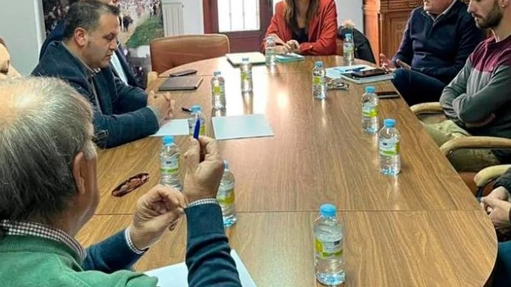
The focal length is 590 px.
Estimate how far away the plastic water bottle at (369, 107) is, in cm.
226.6
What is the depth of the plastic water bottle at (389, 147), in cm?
187.3
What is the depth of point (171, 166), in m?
1.841
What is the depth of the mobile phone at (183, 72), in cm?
345.7
